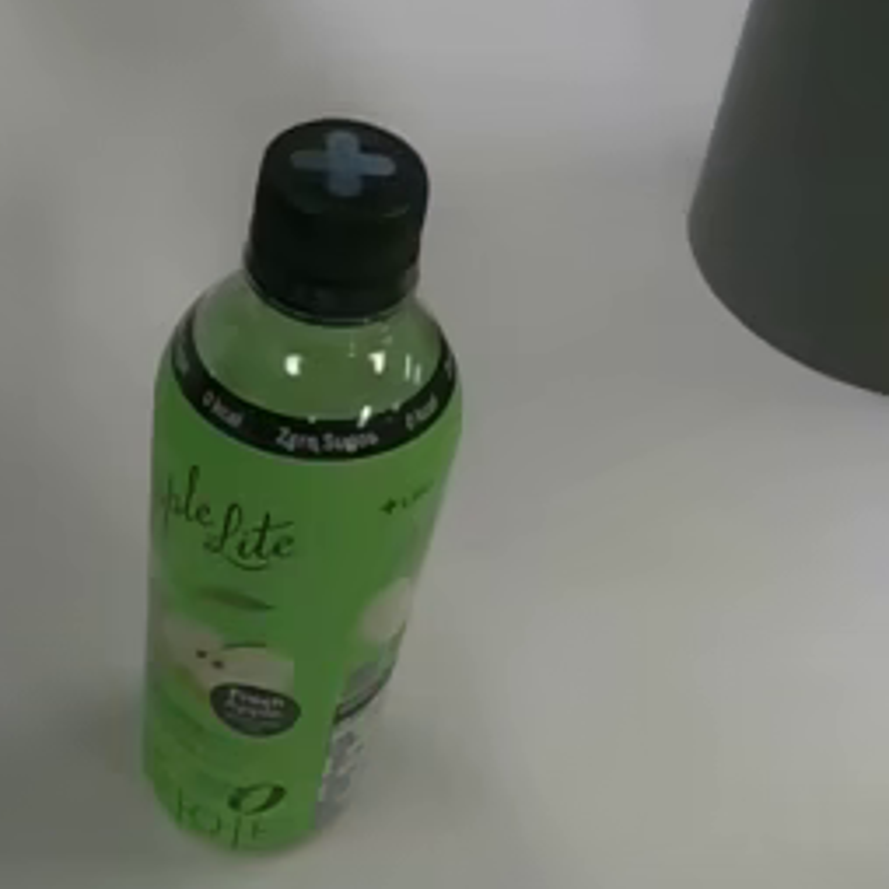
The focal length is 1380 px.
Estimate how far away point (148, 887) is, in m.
0.372
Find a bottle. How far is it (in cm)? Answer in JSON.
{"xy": [302, 446], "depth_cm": 25.4}
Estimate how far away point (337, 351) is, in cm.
24.7
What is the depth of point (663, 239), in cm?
56.3
